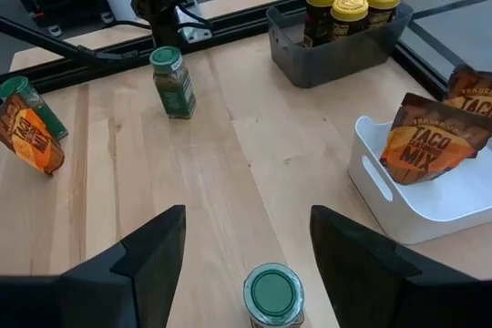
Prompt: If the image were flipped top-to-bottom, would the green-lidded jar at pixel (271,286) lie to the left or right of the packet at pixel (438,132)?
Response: Left.

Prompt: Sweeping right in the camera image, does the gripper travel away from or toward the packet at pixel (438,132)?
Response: Toward.

